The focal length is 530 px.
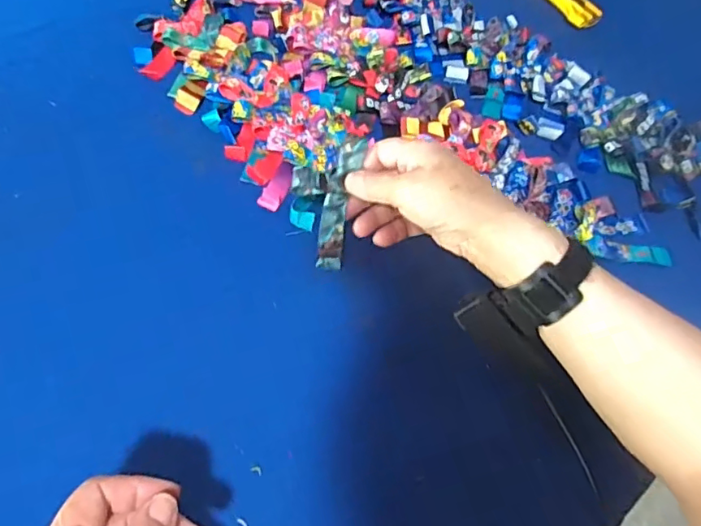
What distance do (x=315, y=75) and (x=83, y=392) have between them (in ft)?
1.30

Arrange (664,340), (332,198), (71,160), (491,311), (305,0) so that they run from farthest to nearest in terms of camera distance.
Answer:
(305,0), (71,160), (332,198), (491,311), (664,340)

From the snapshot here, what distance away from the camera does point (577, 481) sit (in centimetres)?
40.6

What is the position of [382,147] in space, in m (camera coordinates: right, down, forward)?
(0.026, -0.098, 0.439)

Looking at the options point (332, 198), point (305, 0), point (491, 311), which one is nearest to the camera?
point (491, 311)

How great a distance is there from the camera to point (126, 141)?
534mm

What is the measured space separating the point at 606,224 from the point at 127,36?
0.57 meters

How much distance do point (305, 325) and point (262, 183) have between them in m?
0.15

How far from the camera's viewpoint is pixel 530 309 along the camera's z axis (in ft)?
1.24

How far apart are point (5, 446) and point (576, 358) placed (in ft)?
1.43

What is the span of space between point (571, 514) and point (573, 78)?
0.46 m

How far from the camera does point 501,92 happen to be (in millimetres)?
604

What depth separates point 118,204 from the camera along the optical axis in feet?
1.67

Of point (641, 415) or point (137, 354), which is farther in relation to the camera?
point (137, 354)

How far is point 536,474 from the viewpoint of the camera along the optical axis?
407mm

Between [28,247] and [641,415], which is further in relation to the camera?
[28,247]

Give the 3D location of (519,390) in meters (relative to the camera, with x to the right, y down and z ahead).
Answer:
(0.125, 0.093, 0.411)

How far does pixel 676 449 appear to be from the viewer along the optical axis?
371 millimetres

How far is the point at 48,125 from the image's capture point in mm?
530

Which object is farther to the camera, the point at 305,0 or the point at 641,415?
the point at 305,0

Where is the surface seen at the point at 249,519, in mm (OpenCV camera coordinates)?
(-73, 180, 386)

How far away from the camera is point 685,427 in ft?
1.18

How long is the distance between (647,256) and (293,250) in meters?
0.34
